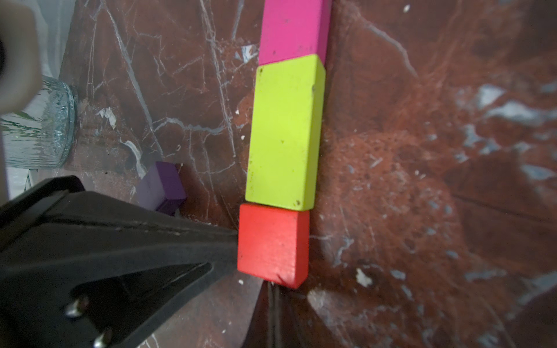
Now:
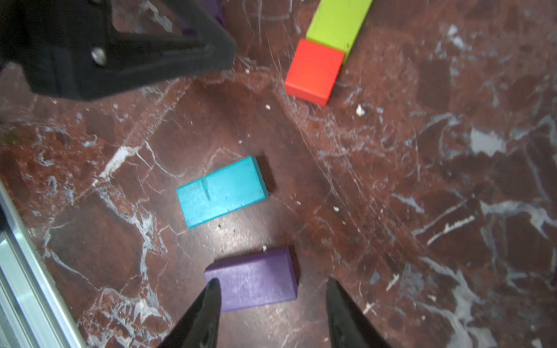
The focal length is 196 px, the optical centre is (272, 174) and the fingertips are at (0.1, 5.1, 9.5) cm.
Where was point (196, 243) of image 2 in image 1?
out of view
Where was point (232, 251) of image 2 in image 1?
out of view
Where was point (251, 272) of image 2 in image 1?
out of view
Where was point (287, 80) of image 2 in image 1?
[239, 265]
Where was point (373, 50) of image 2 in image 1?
[349, 174]
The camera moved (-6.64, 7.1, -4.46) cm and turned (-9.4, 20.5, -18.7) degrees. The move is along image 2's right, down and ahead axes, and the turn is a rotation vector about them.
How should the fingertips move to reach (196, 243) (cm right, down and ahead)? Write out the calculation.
Match in image 1: out of view, so can't triangulate
Estimated depth: about 15.4 cm
Right of the camera: about -6.0 cm
Down from the camera: about 5.0 cm
Offset = (right, down, depth) - fingertips = (-6.0, 5.0, 15.4) - (0.1, 5.1, 9.5) = (-6.1, -0.1, 5.9) cm
Would closing now pinch that exact spot? no
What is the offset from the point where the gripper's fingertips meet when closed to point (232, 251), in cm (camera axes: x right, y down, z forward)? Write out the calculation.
Match in image 1: out of view, so can't triangulate
Estimated depth: about 15.0 cm
Right of the camera: about -3.1 cm
Down from the camera: about 5.4 cm
Offset = (right, down, depth) - fingertips = (-3.1, 5.4, 15.0) - (0.1, 5.1, 9.5) = (-3.2, 0.3, 5.5) cm
Would closing now pinch that exact spot? no
